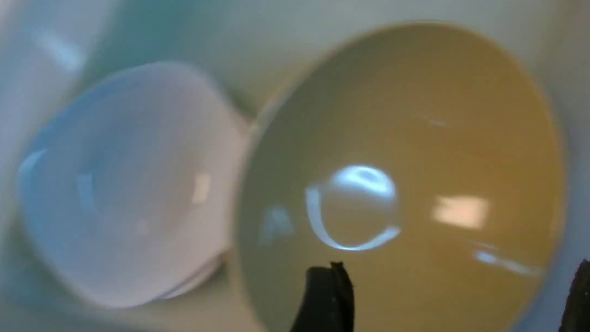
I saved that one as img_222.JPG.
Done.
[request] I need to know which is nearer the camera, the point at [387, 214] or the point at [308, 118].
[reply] The point at [308, 118].
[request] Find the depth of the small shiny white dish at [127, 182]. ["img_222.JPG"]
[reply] 328 mm.
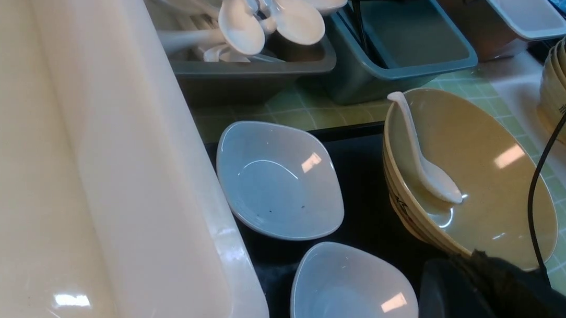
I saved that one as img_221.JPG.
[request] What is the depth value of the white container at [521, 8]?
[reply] 890 mm.
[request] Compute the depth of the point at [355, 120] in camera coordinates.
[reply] 586 mm.
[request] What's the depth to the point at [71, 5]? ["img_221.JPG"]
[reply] 354 mm.
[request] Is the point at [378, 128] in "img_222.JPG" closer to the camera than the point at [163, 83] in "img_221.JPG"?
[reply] No.
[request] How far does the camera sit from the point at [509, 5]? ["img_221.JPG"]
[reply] 895 mm.
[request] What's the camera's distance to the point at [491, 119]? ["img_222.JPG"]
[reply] 360 mm.
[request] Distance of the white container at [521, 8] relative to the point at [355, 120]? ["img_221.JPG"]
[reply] 523 mm.
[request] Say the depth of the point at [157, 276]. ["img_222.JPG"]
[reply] 331 mm.
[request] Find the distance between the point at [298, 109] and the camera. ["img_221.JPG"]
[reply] 554 mm.
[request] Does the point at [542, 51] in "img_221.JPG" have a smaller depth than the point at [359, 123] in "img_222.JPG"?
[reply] No.
